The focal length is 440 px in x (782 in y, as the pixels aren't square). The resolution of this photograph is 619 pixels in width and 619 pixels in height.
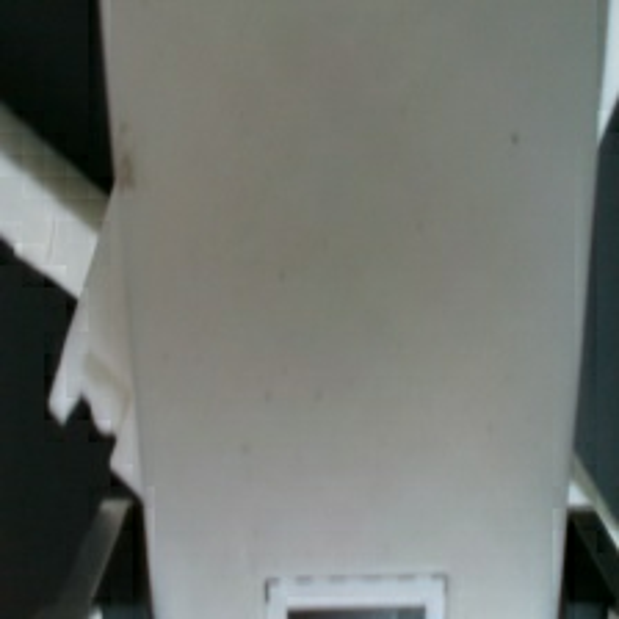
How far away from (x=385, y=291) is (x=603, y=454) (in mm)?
236

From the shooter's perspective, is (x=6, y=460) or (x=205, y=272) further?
(x=6, y=460)

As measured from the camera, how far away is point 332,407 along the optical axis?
7.4cm

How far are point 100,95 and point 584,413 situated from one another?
0.271 metres

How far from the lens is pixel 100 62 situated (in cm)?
21.4

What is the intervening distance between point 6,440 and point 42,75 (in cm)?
11.8

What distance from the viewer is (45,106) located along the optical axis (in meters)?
0.218

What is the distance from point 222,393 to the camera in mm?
74

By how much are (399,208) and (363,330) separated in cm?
1.2

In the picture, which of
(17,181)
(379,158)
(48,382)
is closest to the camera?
(379,158)

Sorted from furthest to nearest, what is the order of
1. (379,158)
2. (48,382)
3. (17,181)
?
(48,382) > (17,181) > (379,158)

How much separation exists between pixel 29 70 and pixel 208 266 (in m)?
0.201

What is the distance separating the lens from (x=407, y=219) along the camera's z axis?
0.224 feet

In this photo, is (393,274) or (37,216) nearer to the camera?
(393,274)

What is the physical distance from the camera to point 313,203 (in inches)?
2.68

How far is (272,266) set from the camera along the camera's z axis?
70 mm

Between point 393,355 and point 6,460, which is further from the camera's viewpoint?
point 6,460

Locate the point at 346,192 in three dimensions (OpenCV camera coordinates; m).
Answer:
(0.005, -0.010, 0.068)

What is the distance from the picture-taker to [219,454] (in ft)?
0.248

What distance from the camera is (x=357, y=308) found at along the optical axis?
2.78 inches

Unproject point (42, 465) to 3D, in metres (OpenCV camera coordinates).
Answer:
(-0.156, 0.052, 0.252)

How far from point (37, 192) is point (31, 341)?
0.215ft

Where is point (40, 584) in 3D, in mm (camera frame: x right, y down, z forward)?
(-168, 96, 267)
